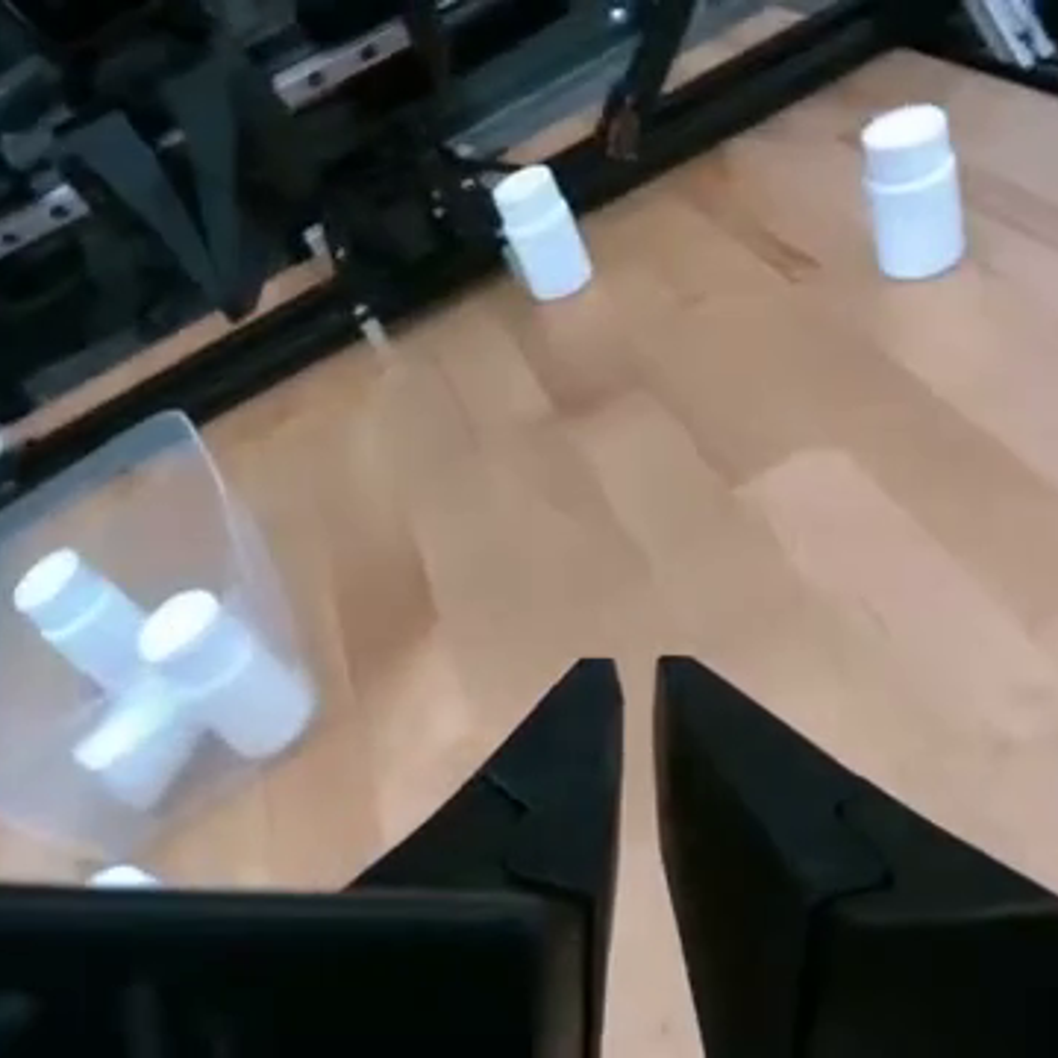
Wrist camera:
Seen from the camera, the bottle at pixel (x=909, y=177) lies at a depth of 42.6 cm.
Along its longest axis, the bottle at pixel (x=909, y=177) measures 7.7 cm.
